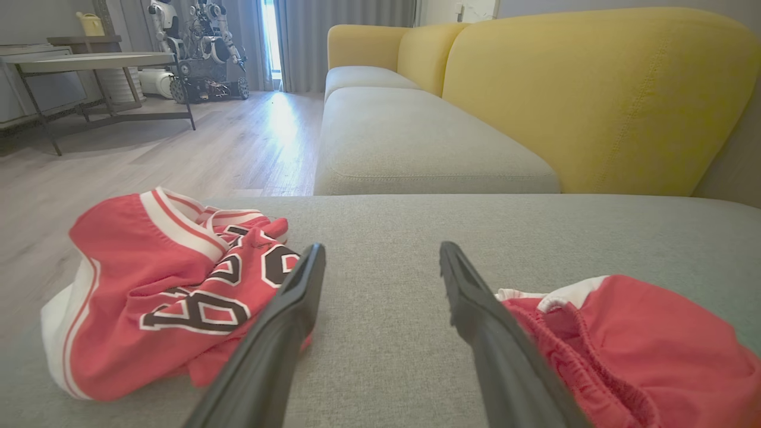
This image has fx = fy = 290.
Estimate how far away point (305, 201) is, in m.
0.419
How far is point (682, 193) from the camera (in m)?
0.665
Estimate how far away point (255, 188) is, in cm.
127.2
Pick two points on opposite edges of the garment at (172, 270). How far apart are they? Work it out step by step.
Physical span ≈ 14.0 cm
Endpoints: (146, 384), (190, 198)
Span in the image = √((190 - 146)² + (384 - 198)²) = 191 px
